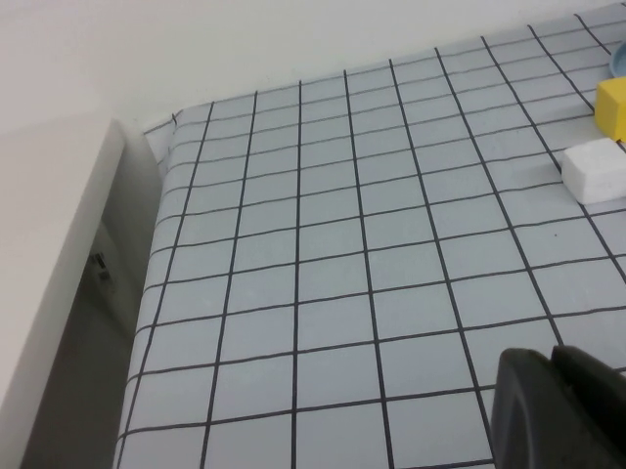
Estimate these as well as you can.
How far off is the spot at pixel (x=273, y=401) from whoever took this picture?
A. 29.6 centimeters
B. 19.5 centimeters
A
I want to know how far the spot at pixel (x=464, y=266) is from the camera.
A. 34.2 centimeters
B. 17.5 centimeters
A
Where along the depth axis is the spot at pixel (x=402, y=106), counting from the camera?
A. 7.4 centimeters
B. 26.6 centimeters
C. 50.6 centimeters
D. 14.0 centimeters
C
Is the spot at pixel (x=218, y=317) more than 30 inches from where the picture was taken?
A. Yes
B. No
B
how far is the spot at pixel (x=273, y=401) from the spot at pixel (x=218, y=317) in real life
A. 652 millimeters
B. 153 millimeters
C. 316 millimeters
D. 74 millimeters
D
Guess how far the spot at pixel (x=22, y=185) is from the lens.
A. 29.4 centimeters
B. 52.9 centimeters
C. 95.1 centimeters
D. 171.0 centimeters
B
